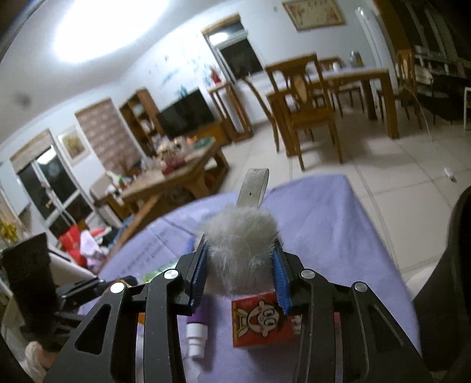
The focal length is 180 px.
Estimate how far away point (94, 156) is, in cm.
255.6
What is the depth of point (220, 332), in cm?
14.9
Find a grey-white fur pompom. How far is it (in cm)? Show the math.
Position in the image: (241, 236)
Edges: (209, 252), (272, 249)
Size in pixels = √((272 − 209)² + (252 − 249)²) = 63 px
Real size ≈ 3.6 cm
Depth = focal length × real size ÷ size in pixels = 180 × 3.6 ÷ 63 = 10.3 cm
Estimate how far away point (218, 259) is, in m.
0.10
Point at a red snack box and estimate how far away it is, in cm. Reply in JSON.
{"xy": [273, 327], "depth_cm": 11.0}
